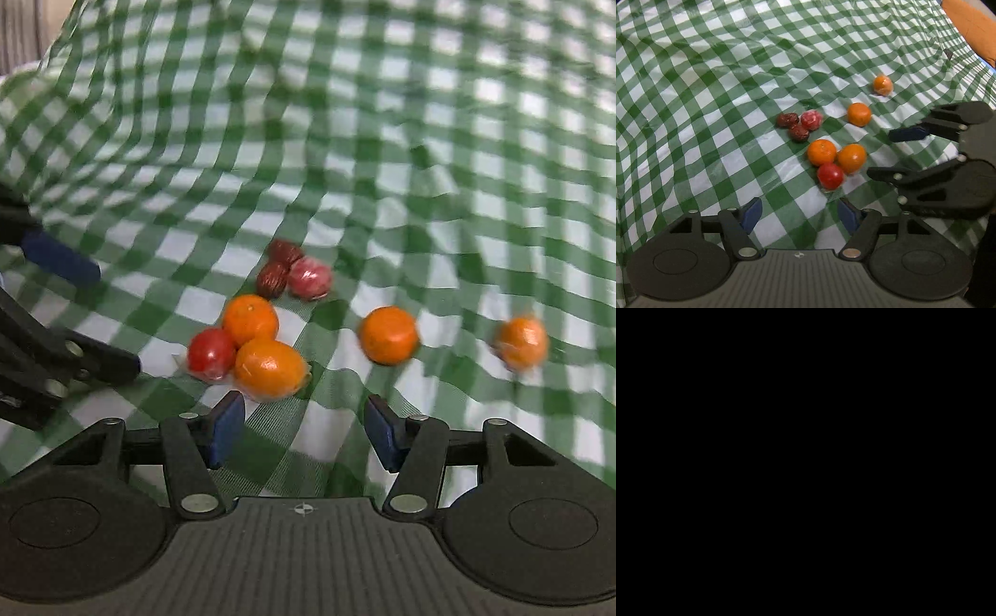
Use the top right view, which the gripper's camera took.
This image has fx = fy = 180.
In camera coordinates, the smooth red tomato seen at column 830, row 176 has a depth of 19.9 centimetres.
The smooth red tomato seen at column 830, row 176 is approximately 3.1 centimetres in width.
